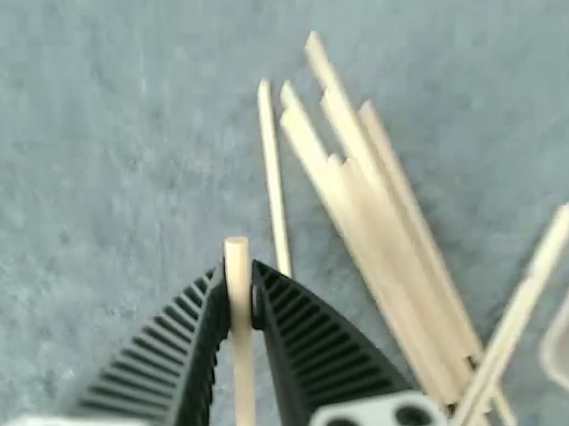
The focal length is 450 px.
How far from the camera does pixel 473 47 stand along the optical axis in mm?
261

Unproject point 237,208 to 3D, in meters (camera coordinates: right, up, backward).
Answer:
(-0.025, 0.002, -0.239)

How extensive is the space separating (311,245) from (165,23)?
0.463 feet

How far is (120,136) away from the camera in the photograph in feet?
0.764

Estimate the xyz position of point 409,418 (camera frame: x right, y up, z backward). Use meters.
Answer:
(0.021, -0.035, -0.075)

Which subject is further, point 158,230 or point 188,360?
point 158,230

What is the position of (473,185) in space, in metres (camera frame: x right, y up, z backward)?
(0.107, 0.015, -0.256)

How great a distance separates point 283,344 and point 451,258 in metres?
0.182

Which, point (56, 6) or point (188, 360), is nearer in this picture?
point (188, 360)

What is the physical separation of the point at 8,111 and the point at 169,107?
80mm

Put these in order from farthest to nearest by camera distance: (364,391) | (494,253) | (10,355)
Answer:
1. (494,253)
2. (10,355)
3. (364,391)

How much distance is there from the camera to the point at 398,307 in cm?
24.4

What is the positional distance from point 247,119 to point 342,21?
7.7cm

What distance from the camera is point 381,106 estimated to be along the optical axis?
0.252 m

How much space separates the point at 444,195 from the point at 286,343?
18.5 cm

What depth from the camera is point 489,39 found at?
0.262 meters

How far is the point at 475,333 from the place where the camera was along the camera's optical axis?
25.0 centimetres

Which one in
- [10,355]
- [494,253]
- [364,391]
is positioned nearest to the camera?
[364,391]

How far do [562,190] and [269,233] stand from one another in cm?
17.3

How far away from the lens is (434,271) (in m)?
0.248

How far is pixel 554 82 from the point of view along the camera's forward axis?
26.7 cm

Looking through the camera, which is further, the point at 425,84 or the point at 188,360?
the point at 425,84

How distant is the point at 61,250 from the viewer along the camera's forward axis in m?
0.226
